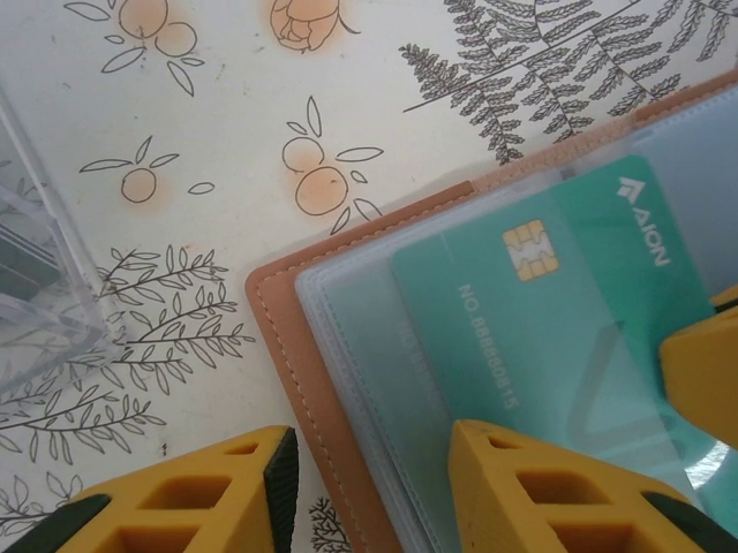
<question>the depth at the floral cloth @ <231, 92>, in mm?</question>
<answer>The floral cloth @ <231, 92> sits about 109 millimetres away.</answer>
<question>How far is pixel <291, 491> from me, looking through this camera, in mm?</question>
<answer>Approximately 88 millimetres.</answer>
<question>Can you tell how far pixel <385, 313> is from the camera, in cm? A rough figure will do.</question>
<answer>10 centimetres.</answer>
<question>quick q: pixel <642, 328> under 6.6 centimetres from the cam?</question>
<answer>No.</answer>
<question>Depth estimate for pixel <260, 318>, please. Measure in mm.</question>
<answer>106 millimetres from the camera.</answer>
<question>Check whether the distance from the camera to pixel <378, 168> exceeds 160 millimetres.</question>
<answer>No.</answer>
